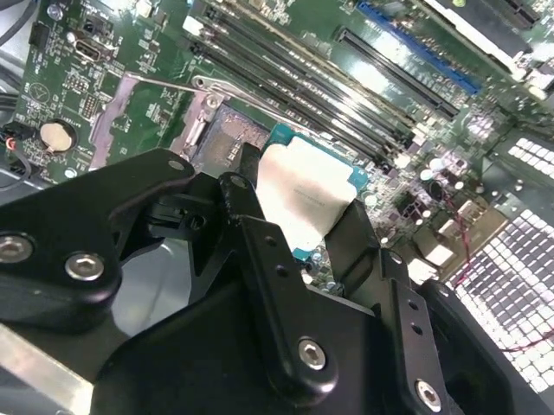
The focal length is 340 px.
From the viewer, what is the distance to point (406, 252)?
0.257m

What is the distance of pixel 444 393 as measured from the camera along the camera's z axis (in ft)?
0.230

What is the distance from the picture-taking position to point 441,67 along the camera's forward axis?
0.669 feet

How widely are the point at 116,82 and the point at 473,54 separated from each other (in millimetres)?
197

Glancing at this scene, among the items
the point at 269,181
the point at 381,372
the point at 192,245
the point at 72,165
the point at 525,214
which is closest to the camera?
the point at 381,372

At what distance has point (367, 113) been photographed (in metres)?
0.222

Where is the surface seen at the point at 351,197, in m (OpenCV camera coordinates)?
(0.032, -0.003, 0.144)

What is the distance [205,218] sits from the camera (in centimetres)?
10.6

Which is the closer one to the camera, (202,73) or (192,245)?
(192,245)

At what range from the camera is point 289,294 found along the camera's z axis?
0.072m

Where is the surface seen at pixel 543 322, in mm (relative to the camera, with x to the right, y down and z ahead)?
(139, 61, 176)

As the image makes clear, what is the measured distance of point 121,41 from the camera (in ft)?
0.665

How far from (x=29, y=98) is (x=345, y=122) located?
205 mm

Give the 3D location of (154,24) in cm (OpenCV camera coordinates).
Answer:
(-7.1, -10.6, 19.9)

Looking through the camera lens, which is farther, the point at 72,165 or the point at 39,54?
the point at 72,165

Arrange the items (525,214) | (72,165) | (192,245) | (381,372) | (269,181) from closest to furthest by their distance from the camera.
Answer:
(381,372)
(192,245)
(269,181)
(525,214)
(72,165)

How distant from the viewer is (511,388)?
0.083m

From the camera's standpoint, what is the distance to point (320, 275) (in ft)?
0.945

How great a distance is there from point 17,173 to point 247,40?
0.596ft

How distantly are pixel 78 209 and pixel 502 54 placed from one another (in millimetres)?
167

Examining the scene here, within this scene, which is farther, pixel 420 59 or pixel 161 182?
pixel 420 59

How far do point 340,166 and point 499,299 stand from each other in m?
0.144

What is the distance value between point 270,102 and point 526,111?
142mm
